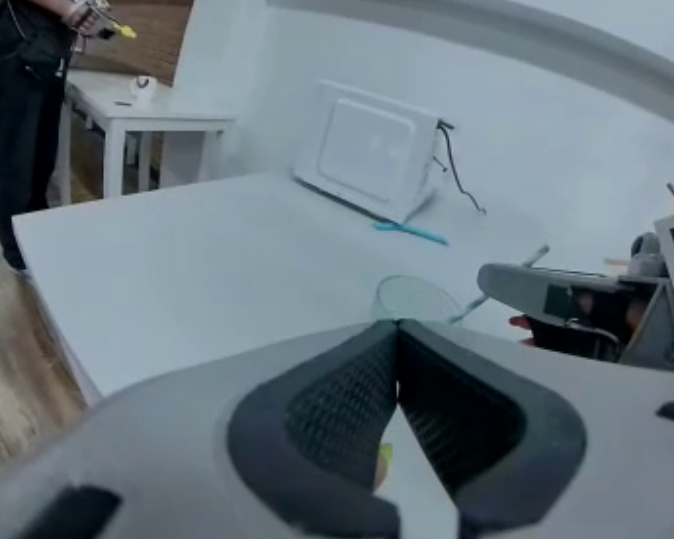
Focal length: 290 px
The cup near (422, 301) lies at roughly 0.267 m from the camera.
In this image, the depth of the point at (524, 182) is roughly 0.916 m.
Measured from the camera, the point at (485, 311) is 0.435 m away.
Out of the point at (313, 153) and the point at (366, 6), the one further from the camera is the point at (366, 6).
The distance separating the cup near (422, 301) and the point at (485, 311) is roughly 0.229 m.
